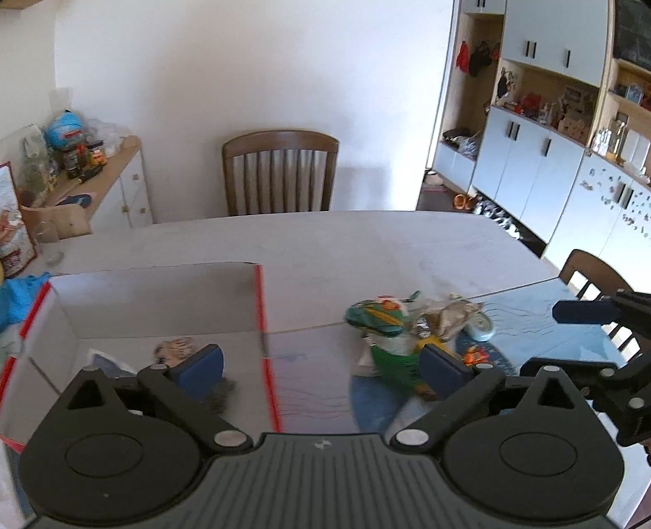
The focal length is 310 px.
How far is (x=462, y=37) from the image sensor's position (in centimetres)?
223.5

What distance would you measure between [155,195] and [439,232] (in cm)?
108.4

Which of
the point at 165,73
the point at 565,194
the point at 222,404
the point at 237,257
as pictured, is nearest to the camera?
the point at 222,404

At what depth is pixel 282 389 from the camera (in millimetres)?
326

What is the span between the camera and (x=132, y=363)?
0.316 meters

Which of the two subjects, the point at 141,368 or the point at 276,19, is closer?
the point at 141,368

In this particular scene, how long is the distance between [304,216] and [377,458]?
0.596 metres

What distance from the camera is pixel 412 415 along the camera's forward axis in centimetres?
31.0

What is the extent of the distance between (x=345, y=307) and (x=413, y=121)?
1.175 m

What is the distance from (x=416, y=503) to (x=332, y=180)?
124.7 centimetres

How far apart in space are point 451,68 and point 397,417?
3.231 meters

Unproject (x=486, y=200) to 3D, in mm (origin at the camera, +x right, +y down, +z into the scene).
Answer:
(1478, -594, 2533)

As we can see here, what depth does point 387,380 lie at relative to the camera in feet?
1.123

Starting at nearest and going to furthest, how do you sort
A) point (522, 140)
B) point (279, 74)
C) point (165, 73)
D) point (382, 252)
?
point (382, 252) → point (165, 73) → point (279, 74) → point (522, 140)

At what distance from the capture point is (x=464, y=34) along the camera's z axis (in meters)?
2.213

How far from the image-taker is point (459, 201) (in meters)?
2.620

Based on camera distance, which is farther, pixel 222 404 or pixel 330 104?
pixel 330 104

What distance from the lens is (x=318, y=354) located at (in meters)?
0.370

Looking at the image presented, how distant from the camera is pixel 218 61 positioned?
2.934 ft

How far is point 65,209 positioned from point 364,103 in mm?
1139

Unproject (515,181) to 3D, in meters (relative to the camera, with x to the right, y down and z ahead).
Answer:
(1.529, -0.676, 2.093)

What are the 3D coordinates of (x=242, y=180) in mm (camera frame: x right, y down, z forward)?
(-318, -327, 1141)

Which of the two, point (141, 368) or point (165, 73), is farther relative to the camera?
point (165, 73)
